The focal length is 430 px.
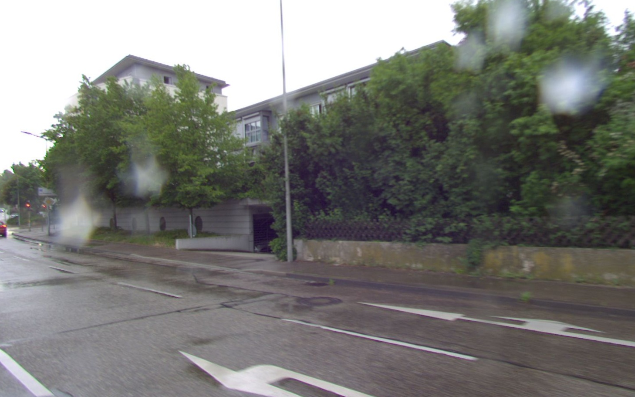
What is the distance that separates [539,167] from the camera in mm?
9940

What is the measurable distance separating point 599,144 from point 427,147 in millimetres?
3708

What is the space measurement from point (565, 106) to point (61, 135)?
3413 cm

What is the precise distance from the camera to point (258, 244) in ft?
76.6

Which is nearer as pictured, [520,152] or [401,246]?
[520,152]

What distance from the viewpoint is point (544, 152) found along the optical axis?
9.37m

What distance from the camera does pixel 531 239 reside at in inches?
357

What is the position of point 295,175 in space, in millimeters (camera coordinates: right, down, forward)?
(-666, -688, 13650)

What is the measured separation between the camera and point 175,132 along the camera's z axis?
2046 centimetres

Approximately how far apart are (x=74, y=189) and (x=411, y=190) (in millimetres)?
28375

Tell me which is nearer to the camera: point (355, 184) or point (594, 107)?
point (594, 107)

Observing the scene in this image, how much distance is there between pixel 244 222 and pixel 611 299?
17.2 metres

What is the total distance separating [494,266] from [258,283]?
17.7 feet

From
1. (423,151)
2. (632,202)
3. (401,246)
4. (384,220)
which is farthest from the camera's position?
(423,151)

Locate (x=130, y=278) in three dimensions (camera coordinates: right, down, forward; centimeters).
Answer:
(-500, 209, 1165)

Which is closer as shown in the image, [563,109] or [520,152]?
[563,109]

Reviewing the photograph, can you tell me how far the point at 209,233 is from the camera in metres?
24.8

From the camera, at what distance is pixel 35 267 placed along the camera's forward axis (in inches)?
586

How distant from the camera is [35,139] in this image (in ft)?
110

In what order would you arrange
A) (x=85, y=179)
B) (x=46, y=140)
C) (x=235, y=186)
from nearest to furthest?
(x=235, y=186), (x=85, y=179), (x=46, y=140)

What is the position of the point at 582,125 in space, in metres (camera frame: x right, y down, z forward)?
(5.43, -1.45, 8.88)

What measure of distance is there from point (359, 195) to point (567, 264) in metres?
5.52

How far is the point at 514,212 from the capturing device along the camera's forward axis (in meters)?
9.49
